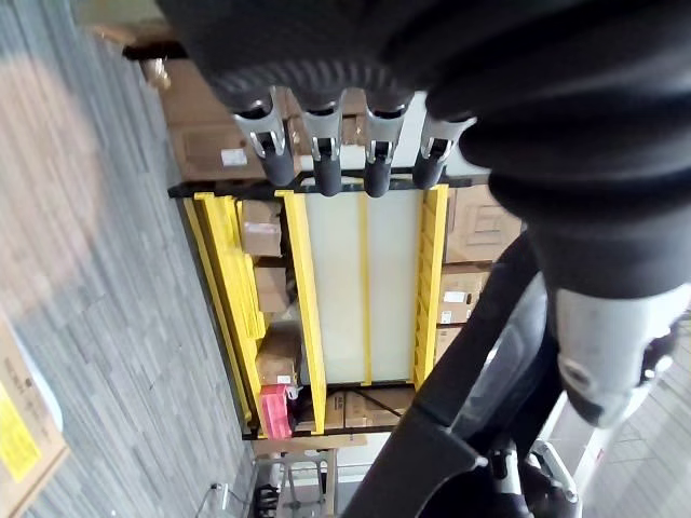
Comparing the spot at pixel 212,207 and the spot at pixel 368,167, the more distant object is the spot at pixel 212,207.
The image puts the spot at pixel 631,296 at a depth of 7 cm.
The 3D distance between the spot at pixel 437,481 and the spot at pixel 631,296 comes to 13 cm.
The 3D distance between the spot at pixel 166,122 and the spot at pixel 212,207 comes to 42 cm.
